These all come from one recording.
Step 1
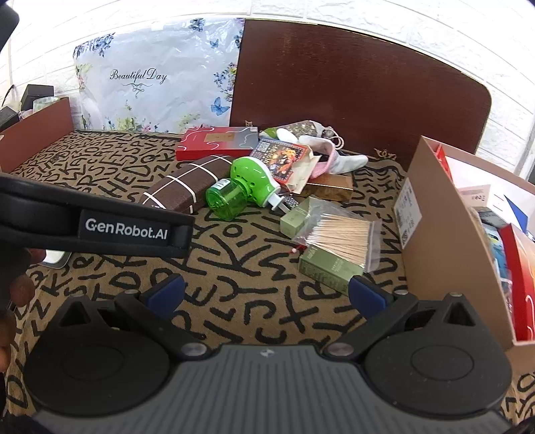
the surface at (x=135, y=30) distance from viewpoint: 363 mm
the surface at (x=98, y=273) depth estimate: 213 mm
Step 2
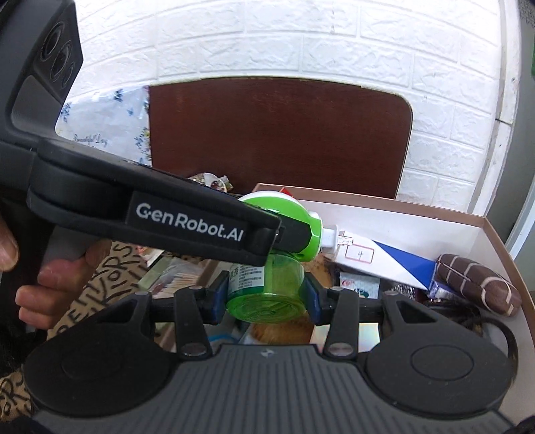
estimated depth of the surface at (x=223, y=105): 405 mm
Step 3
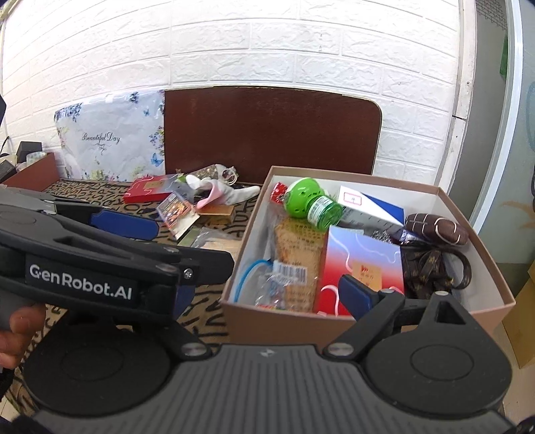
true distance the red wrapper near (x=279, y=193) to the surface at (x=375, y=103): 291 mm
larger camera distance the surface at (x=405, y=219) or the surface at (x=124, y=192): the surface at (x=124, y=192)
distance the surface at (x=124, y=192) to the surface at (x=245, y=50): 458 mm
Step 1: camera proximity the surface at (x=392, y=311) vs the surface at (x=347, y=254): the surface at (x=392, y=311)
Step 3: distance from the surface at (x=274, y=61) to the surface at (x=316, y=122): 170 mm
